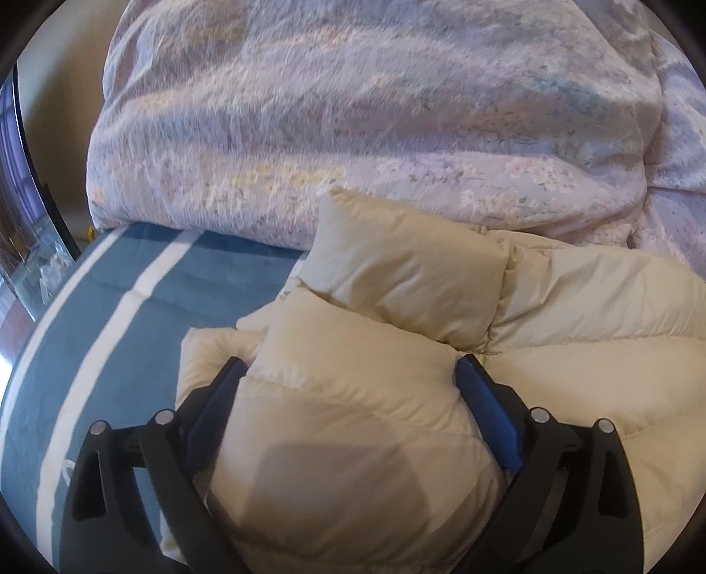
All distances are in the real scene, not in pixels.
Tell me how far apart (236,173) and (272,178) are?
30 millimetres

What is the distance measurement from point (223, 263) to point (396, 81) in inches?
6.81

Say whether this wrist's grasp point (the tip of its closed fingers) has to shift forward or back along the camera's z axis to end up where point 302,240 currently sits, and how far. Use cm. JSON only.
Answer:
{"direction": "forward", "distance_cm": 4.7}

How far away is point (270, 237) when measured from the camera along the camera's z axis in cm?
18.2

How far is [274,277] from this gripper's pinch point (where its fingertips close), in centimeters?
8.5

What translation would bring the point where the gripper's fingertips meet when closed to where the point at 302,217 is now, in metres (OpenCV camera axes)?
(-0.030, -0.079, 0.034)

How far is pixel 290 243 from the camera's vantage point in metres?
0.184

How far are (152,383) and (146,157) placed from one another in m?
0.184

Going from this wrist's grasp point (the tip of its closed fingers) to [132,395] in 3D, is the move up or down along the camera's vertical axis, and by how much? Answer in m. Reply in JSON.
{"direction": "down", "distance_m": 0.031}

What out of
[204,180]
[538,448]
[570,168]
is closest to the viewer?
[538,448]

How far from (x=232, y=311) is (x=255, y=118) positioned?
0.129 meters

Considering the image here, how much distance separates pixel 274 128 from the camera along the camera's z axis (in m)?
0.151

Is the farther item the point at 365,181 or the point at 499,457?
the point at 365,181

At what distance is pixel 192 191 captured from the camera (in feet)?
0.567

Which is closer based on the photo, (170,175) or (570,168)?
(570,168)

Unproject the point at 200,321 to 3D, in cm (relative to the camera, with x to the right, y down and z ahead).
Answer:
(-9.8, 2.1, 15.6)

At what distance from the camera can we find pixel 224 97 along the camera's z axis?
14.1 centimetres

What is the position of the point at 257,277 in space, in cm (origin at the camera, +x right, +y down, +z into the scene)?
(-6.6, -0.8, 18.1)

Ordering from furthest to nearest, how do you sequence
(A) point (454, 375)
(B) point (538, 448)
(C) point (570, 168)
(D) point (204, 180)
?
(D) point (204, 180) → (C) point (570, 168) → (A) point (454, 375) → (B) point (538, 448)

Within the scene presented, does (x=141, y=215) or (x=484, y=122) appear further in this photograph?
(x=141, y=215)

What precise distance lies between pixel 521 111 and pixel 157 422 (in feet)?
0.740

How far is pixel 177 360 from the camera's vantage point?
0.446 ft

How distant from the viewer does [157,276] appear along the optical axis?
0.181 metres

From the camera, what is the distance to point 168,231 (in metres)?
0.221

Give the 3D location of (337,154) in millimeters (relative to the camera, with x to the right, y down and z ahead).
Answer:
(-9, -86, 159)

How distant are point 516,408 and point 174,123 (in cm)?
26.9

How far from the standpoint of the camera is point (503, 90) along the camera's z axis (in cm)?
10.8
